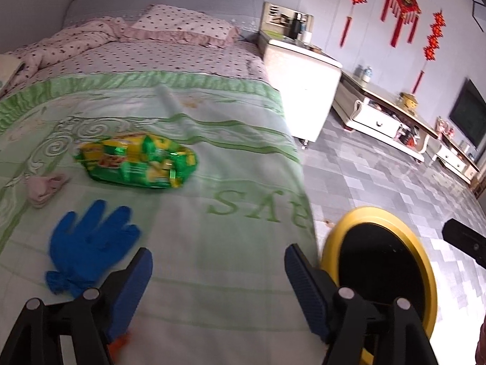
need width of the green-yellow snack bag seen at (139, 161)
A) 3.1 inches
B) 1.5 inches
A)
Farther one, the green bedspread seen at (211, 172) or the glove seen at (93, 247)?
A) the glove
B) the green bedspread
B)
